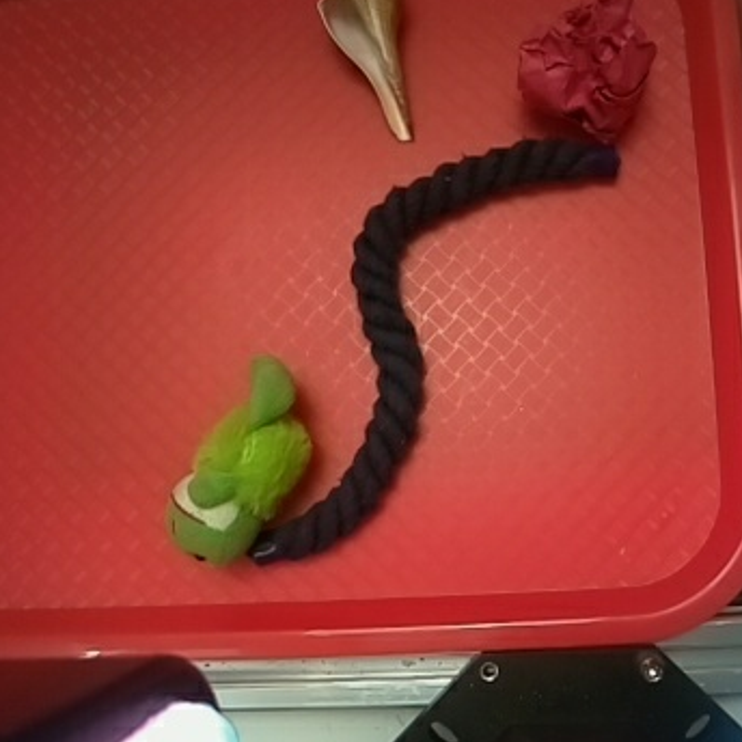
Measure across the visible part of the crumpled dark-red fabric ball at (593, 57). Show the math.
Real size: about 4.7 cm
Edge pixels: (533, 37), (647, 75)
Size in pixels = sqrt((647 - 533)^2 + (75 - 37)^2) = 120 px
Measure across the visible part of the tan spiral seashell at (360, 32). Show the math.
Real size: about 2.9 cm
Edge pixels: (328, 35), (397, 30)
Size in pixels = sqrt((397 - 328)^2 + (35 - 30)^2) = 69 px
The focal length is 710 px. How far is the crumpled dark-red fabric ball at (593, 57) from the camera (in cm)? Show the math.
Distance from the camera = focal length * real size / size in pixels = 710 * 4.7 / 120 = 27.8 cm
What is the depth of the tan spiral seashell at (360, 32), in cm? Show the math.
Distance from the camera = focal length * real size / size in pixels = 710 * 2.9 / 69 = 29.8 cm
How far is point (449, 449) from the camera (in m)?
0.287
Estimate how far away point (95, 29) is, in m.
0.304
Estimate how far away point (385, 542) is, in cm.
28.5
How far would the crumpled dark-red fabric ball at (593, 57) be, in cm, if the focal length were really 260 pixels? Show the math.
Distance from the camera = focal length * real size / size in pixels = 260 * 4.7 / 120 = 10.2 cm
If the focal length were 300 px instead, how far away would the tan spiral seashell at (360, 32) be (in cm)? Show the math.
Distance from the camera = focal length * real size / size in pixels = 300 * 2.9 / 69 = 12.6 cm
